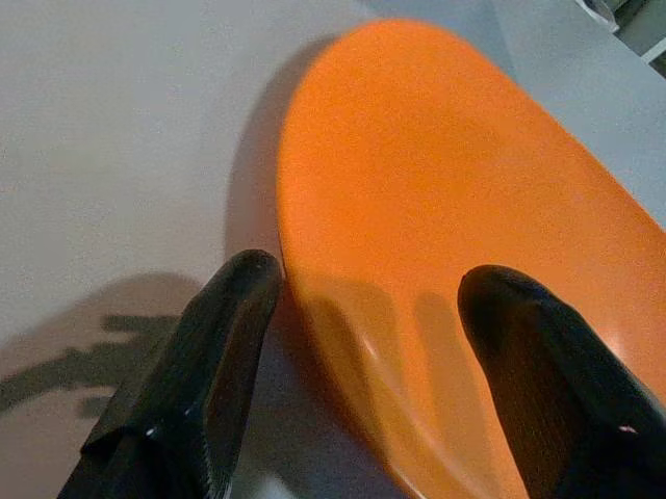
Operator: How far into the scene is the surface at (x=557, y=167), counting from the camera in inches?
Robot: 9.2 in
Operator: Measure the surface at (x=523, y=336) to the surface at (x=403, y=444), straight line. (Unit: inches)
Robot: 1.5 in
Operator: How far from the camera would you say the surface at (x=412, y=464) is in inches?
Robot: 3.6 in
